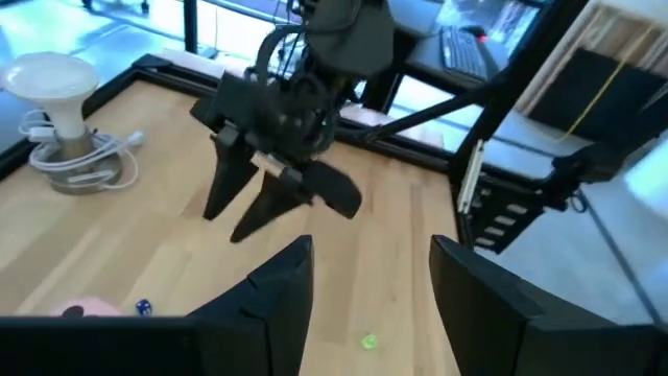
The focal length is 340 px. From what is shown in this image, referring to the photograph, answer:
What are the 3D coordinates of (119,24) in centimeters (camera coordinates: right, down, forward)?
(-184.7, -141.4, 283.8)

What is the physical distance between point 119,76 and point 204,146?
0.262 metres

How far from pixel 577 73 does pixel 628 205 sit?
1.376 meters

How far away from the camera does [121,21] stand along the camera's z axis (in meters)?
2.891

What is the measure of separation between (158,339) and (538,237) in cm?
257.7

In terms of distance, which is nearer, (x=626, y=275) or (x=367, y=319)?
(x=367, y=319)

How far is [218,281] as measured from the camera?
0.461 m

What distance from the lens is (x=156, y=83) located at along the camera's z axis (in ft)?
2.406

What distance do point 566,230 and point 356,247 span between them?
2.393m

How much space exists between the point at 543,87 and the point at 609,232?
5.691 ft

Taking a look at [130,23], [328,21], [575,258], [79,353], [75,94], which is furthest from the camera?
[130,23]

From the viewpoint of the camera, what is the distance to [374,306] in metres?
0.502

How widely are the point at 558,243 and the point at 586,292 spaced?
0.359m

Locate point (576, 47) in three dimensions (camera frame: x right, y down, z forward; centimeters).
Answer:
(229.2, -137.1, 319.3)

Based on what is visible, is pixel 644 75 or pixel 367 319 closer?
pixel 367 319

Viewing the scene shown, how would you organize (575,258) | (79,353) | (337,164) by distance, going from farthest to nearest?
(575,258)
(337,164)
(79,353)

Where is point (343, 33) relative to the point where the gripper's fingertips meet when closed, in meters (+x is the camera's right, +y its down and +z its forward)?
(-0.005, -0.142, 0.153)

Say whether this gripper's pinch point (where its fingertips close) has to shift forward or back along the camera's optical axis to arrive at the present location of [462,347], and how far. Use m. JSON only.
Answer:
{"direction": "back", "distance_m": 0.026}

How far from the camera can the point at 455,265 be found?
0.086 m

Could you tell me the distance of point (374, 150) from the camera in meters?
0.785

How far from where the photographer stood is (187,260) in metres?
0.468

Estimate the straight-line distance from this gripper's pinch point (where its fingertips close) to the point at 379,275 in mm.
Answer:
454

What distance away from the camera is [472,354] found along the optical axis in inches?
3.09

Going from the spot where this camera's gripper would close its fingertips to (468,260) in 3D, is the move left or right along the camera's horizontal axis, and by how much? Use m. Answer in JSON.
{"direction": "right", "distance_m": 0.023}

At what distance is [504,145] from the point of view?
312.0cm

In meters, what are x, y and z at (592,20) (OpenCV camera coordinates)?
(2.313, -1.544, 3.025)

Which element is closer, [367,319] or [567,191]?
[367,319]
